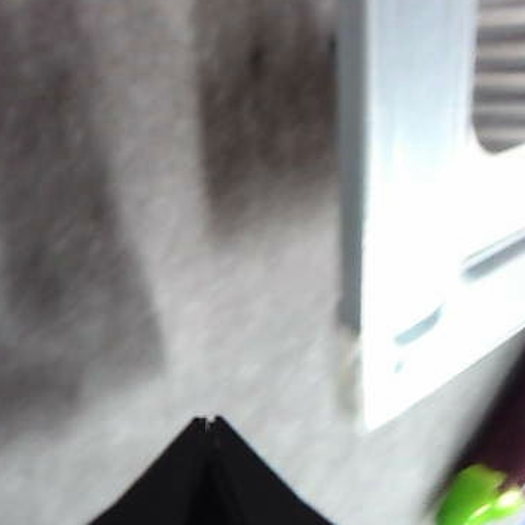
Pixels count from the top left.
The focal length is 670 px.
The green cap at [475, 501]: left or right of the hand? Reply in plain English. To grasp the green cap at [475, 501], the jaws have to slide right.
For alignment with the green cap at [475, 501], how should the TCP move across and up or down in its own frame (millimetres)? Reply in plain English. Aligning the claw with the green cap at [475, 501] in the end effector's frame takes 100 mm to the right and 89 mm down.
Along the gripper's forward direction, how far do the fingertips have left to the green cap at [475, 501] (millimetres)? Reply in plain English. The remaining forward travel before the fingers are even with the green cap at [475, 501] is 109 mm.
